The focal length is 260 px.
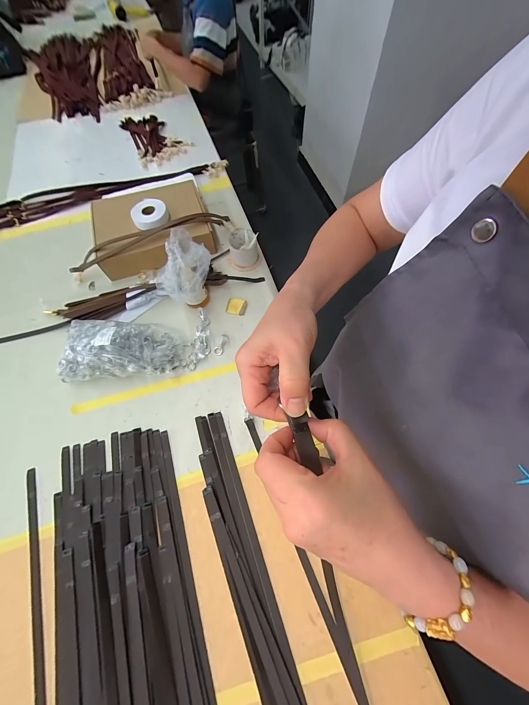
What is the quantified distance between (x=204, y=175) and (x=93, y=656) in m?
1.285

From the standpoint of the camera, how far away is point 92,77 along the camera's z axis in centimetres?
134.2

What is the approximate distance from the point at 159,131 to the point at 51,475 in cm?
132.0

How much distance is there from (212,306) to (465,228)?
0.627m

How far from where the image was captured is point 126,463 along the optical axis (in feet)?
1.867

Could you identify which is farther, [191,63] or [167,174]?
[191,63]

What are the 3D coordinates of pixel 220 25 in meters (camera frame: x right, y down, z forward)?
(-0.191, -1.427, 1.152)

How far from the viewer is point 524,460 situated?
0.162 metres

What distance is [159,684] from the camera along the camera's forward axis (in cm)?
41.8

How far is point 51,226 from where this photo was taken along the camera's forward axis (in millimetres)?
887

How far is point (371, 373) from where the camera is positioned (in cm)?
25.6

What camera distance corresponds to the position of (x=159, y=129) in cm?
112.2

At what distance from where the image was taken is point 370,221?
1.083 ft

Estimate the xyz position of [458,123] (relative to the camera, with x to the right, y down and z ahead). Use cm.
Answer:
(15.5, -18.4, 21.1)

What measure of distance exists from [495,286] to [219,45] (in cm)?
171.7

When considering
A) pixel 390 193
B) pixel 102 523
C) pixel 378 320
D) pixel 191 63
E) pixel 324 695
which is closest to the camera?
pixel 378 320

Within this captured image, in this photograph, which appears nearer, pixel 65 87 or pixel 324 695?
pixel 324 695

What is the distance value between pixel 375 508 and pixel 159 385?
1.887ft

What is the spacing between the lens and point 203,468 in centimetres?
55.8

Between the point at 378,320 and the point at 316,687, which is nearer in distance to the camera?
the point at 378,320

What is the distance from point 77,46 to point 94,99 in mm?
616

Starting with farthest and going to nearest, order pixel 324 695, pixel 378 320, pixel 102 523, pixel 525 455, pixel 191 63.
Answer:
pixel 191 63 → pixel 102 523 → pixel 324 695 → pixel 378 320 → pixel 525 455

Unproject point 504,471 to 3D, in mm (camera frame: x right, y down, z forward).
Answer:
(153, 76, 168)
